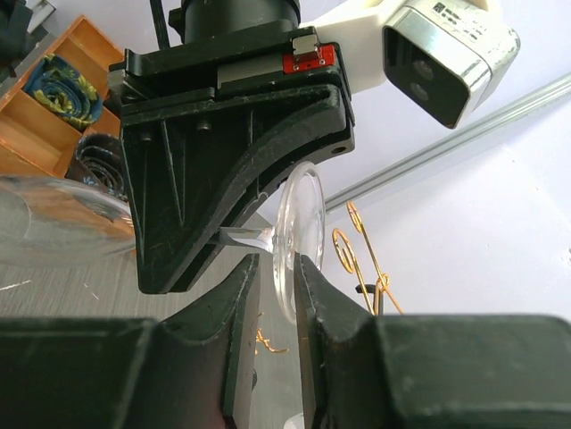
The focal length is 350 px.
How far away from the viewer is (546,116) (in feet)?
2.559

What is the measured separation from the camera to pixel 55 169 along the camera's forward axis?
0.438 m

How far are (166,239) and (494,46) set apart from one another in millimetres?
150

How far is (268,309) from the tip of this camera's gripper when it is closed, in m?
0.636

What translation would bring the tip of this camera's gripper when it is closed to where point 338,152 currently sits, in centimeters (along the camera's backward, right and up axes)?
(-2.5, 3.1, 5.1)

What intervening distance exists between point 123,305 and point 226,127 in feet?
1.265

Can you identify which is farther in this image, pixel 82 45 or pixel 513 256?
pixel 513 256

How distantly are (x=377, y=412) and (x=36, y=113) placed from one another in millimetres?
521

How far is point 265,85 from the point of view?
5.25 inches

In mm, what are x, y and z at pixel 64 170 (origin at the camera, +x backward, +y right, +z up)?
(-410, -255, 57)

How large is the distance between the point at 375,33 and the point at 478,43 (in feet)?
0.119

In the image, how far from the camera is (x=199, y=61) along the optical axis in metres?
0.139

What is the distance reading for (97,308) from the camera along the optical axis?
0.421 metres

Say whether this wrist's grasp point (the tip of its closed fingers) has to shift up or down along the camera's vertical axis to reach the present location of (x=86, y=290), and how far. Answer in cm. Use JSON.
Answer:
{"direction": "down", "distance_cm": 6.9}

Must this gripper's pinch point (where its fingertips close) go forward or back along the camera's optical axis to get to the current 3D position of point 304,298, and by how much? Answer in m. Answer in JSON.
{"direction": "back", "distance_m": 0.049}

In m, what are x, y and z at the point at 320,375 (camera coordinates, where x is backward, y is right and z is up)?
(-0.066, 0.008, -0.030)

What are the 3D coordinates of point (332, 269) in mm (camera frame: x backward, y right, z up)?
(-894, 131, -129)

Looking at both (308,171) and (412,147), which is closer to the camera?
(308,171)

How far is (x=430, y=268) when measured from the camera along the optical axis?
0.754 m

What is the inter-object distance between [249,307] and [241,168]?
0.184 feet

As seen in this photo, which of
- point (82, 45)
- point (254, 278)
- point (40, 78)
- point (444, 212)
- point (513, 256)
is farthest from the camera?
point (444, 212)

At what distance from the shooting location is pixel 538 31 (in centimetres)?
71.0

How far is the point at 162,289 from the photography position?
0.162 metres

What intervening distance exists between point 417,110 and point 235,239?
2.563ft

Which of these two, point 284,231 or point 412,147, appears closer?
point 284,231

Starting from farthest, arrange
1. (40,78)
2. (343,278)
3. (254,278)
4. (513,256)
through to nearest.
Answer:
(343,278), (513,256), (40,78), (254,278)

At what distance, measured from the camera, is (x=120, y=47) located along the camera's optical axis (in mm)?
637
